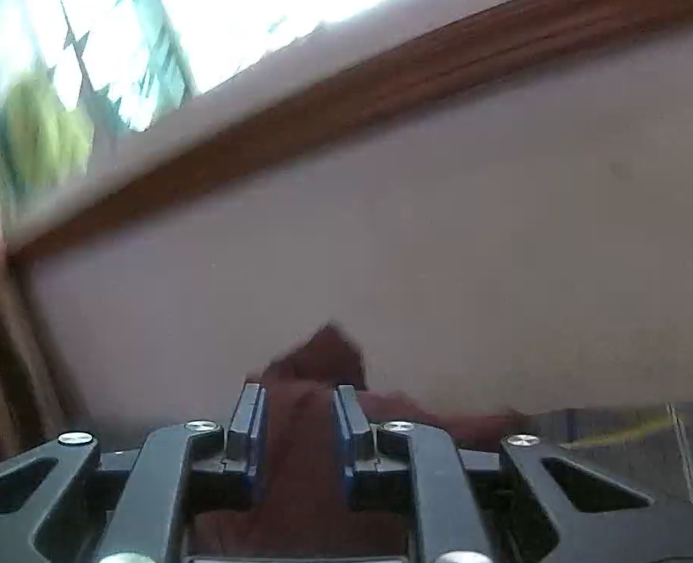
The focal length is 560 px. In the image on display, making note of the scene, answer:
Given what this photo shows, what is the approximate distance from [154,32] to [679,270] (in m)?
0.788

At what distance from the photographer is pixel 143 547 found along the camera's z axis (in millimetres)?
60

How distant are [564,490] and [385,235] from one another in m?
0.572

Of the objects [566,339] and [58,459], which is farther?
[566,339]

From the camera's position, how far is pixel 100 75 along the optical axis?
87.3 cm

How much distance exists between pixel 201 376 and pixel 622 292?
600mm

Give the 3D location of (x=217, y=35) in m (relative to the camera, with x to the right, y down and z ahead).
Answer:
(-0.178, -0.352, 0.755)

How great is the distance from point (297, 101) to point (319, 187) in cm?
10.3

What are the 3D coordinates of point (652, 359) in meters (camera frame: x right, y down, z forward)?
(0.332, 0.081, 0.556)

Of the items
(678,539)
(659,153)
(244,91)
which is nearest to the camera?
(678,539)

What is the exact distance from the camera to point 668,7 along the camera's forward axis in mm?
456

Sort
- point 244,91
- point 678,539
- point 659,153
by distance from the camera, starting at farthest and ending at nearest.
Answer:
1. point 244,91
2. point 659,153
3. point 678,539

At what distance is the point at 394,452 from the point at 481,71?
0.537 metres

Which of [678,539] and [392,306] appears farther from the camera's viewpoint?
[392,306]

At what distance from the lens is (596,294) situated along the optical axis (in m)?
0.565

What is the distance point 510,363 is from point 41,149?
0.940 metres

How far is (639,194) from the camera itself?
52.3 cm

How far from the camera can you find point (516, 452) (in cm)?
8.7

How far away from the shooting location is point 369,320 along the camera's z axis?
0.686m

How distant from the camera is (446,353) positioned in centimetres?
65.4

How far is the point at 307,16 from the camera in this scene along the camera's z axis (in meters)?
0.689

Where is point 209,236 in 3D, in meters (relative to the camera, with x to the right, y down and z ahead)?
(-0.181, -0.060, 0.748)
